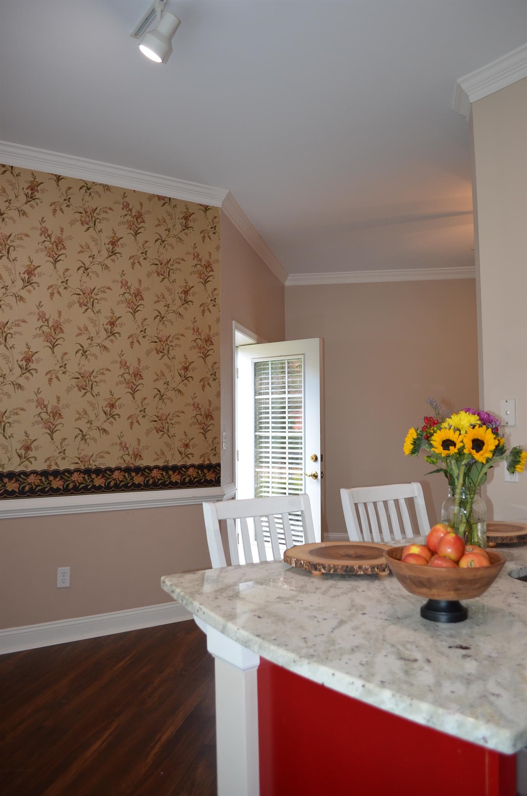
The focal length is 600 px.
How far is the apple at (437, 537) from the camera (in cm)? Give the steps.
Opposite edges: (446, 524), (428, 548)
True span ~ 6.8 cm
Apparent span = sqrt((446 - 428)**2 + (548 - 524)**2) = 30 px
Distance from the camera = focal length * true span / apparent span = 600 * 6.8 / 30 = 136.0 cm
